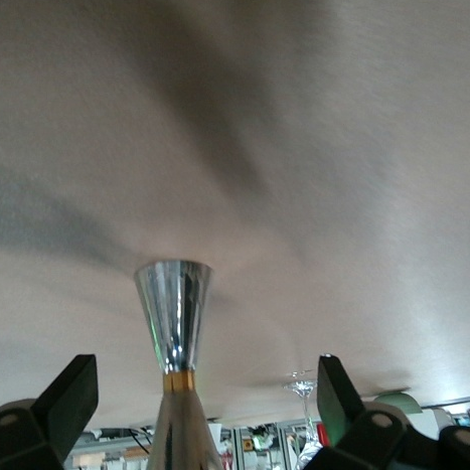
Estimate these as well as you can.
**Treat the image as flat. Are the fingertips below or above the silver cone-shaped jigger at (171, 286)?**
below

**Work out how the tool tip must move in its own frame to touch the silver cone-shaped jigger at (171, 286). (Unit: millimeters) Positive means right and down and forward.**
[-18, -35, 24]

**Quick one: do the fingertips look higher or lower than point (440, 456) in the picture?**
higher

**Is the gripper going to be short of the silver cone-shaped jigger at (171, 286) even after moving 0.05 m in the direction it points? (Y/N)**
N

